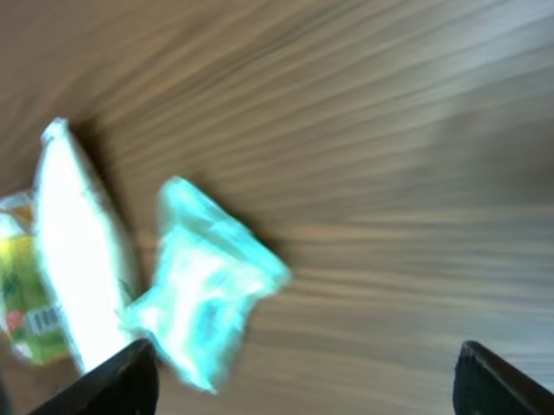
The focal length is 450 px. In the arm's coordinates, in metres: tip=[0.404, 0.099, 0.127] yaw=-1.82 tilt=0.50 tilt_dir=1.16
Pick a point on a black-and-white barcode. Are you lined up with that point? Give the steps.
Black-and-white barcode: at (43, 319)
Spot straight below the gripper: (447, 186)
Offset right in the picture: about -0.292 m
Offset up in the picture: about -0.149 m
Picture right, in the arm's axes = (cos(yaw), sin(yaw)) = (cos(-1.82), sin(-1.82)) = (-0.247, -0.969)
Picture up, in the arm's axes = (-sin(yaw), cos(yaw)) = (0.969, -0.247)
Move = offset right * picture right + offset up * picture up = -0.292 * (-0.247, -0.969) + (-0.149) * (0.969, -0.247) = (-0.072, 0.320) m
New position = tip + move = (0.404, 0.099) + (-0.072, 0.320) = (0.332, 0.419) m
Distance to move = sqrt((-0.072)^2 + 0.320^2) = 0.328 m
Lined up (within 0.02 m)? 0.328 >= 0.02, so no
